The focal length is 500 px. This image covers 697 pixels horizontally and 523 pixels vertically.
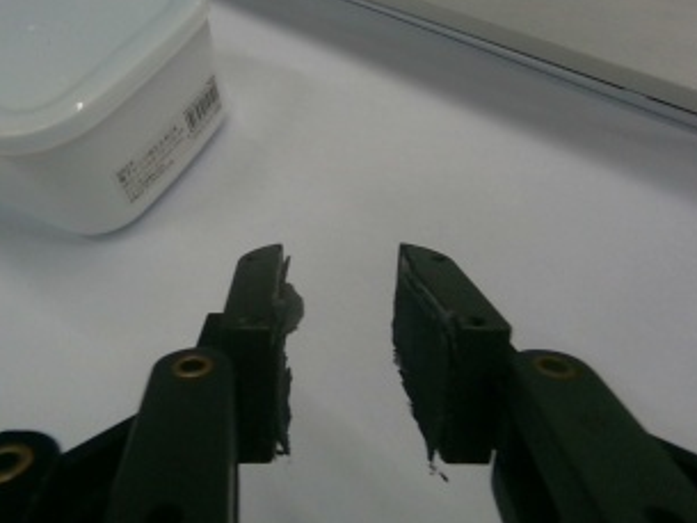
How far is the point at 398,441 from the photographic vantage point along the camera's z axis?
0.517 feet

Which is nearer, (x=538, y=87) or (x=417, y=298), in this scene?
(x=417, y=298)

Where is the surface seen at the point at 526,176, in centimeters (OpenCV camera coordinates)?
(7.4, -3.6, 21.7)

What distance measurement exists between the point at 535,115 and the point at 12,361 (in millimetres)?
246

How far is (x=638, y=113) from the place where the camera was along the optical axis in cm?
23.6

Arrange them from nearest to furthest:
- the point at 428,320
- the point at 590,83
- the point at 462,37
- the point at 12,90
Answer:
the point at 428,320 → the point at 12,90 → the point at 590,83 → the point at 462,37

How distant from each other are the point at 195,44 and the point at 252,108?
0.188 feet

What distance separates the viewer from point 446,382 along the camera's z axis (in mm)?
76

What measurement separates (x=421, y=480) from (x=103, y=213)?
0.156 meters

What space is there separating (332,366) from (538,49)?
0.609 feet

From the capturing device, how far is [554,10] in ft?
0.847

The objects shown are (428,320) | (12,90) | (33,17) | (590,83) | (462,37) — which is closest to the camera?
(428,320)

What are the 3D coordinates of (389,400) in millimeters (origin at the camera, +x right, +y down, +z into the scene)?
(13, 46, 165)

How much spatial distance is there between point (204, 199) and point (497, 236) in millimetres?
124

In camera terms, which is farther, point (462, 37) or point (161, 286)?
point (462, 37)

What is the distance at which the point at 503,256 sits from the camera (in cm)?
19.5

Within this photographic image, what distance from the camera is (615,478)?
53 mm

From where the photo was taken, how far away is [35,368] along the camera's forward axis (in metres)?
0.173

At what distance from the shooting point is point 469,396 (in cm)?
7.6

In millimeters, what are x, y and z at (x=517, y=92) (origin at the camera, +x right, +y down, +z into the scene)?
(81, -82, 248)

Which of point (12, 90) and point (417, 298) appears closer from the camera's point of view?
point (417, 298)

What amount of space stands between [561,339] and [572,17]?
0.560 ft

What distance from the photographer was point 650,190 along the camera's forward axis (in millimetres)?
210
